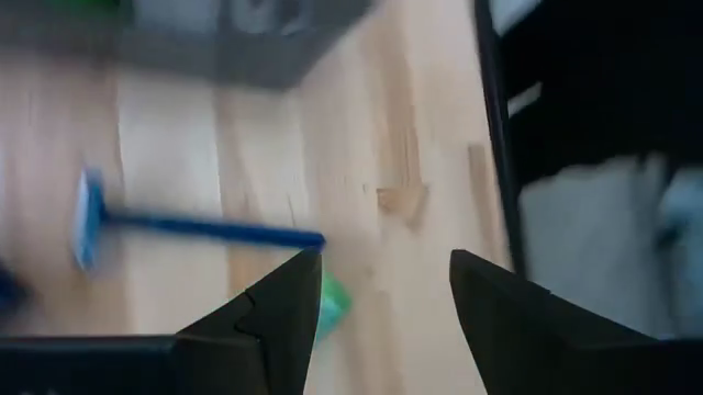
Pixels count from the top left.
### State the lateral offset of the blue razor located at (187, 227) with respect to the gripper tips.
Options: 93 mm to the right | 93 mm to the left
93 mm to the left

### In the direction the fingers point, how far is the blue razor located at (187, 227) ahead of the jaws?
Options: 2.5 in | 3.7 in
2.5 in

